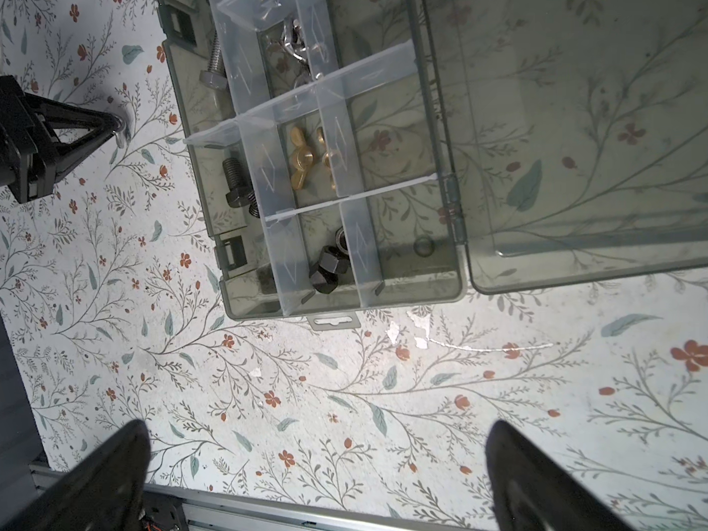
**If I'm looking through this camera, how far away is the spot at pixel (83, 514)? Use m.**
approx. 0.062 m

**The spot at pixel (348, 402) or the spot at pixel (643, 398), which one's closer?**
the spot at pixel (643, 398)

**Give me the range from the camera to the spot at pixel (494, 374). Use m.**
approx. 0.277 m

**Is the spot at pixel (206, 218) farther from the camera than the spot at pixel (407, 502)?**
no

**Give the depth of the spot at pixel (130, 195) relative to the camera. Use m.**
approx. 0.367 m

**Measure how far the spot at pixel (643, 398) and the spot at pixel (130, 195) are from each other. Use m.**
approx. 0.489 m

